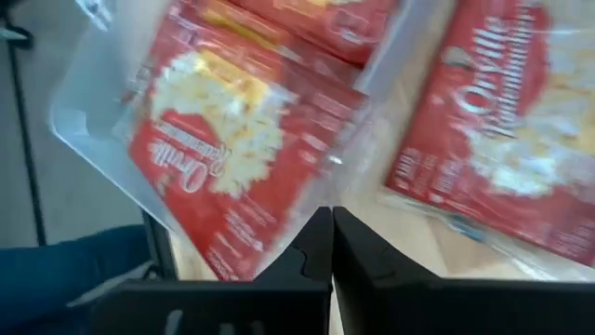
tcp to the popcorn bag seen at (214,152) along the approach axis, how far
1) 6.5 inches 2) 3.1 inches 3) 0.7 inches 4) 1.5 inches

2

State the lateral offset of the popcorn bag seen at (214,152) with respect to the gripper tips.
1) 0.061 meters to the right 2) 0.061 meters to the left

2

